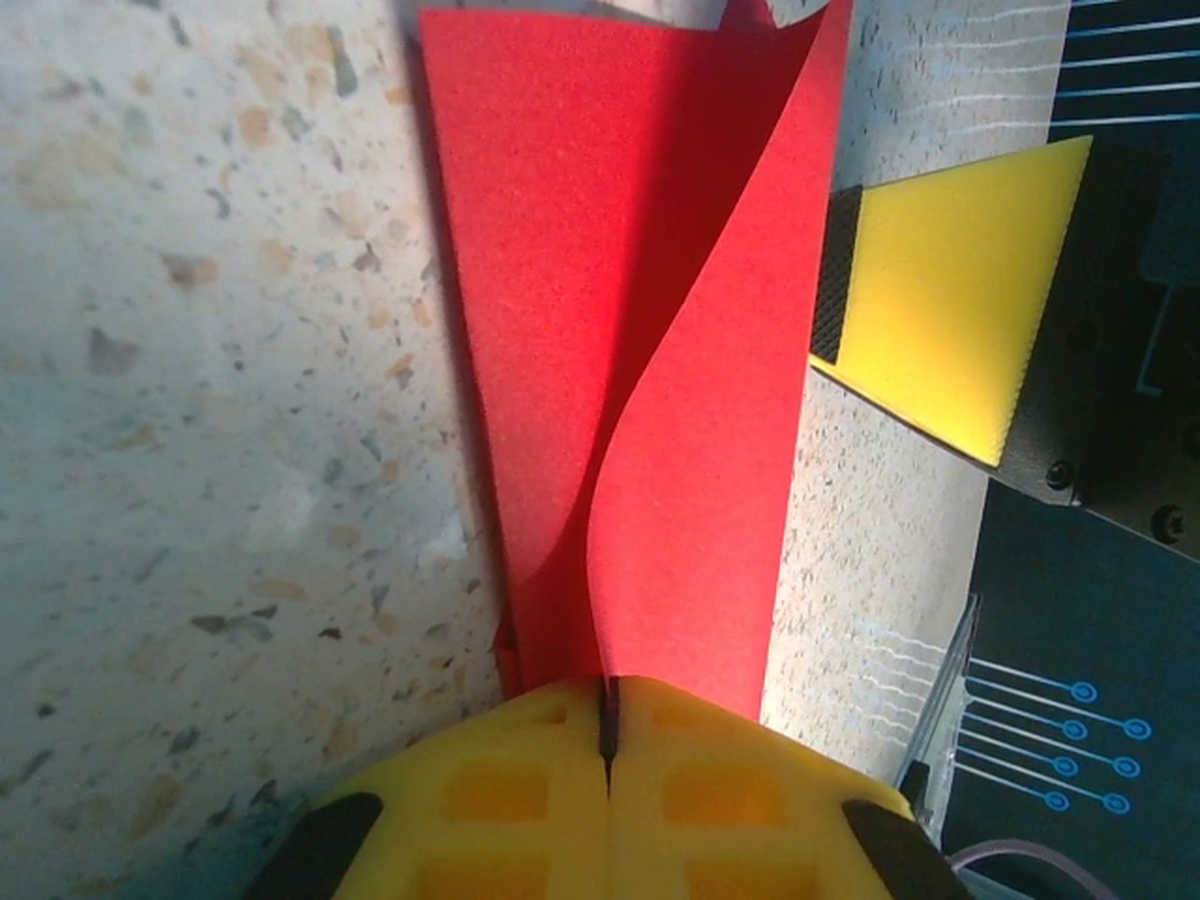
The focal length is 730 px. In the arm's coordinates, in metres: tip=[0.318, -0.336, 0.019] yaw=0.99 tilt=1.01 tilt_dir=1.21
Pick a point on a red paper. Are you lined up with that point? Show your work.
Red paper: pixel (634, 169)
Spot straight below the gripper: (560, 696)
Error right in the picture ≈ 0.008 m
Error up in the picture ≈ 0.066 m
Picture right, in the arm's axes = (cos(yaw), sin(yaw)) = (cos(0.99), sin(0.99)) = (0.549, 0.836)
Picture up, in the arm's axes = (-sin(yaw), cos(yaw)) = (-0.836, 0.549)
Move = error right × picture right + error up × picture up = 0.008 × (0.549, 0.836) + 0.066 × (-0.836, 0.549) = (-0.051, 0.043) m
Goal = tip + move = (0.318, -0.336) + (-0.051, 0.043) = (0.267, -0.293) m
Length of the move = √((-0.051)² + 0.043²) = 0.067 m
Lined up (within 0.02 m)? 0.067 ≥ 0.02, so no
